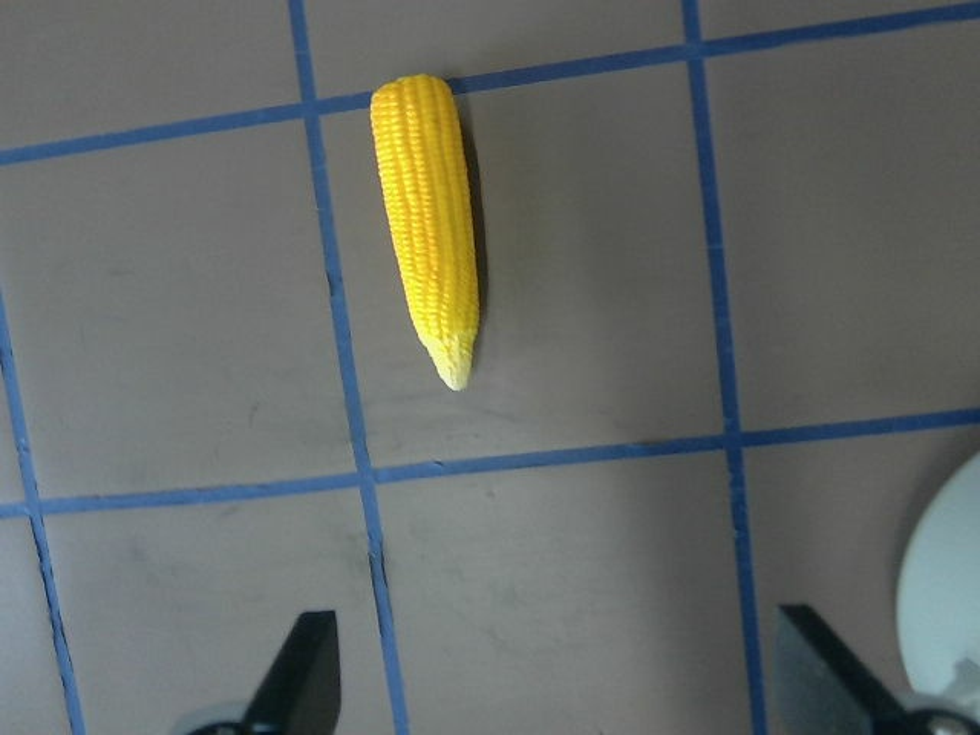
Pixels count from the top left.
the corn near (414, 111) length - 18 centimetres
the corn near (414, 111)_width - 5 centimetres
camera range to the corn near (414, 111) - 40 centimetres
